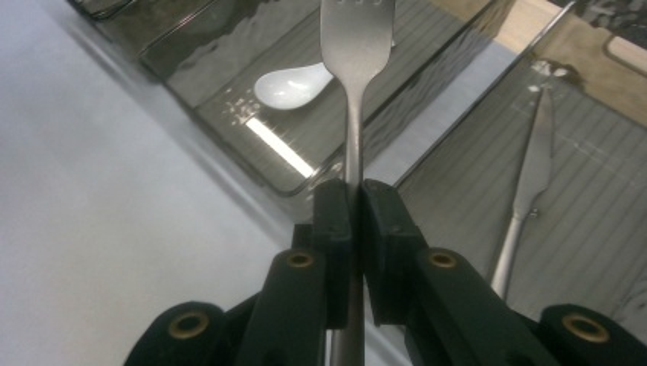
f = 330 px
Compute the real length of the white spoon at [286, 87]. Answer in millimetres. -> approximately 62 millimetres
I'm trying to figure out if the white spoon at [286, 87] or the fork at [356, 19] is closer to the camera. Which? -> the fork
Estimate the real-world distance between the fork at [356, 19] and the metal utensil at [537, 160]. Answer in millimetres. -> approximately 224 millimetres
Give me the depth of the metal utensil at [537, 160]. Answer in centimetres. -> approximately 25.3 centimetres
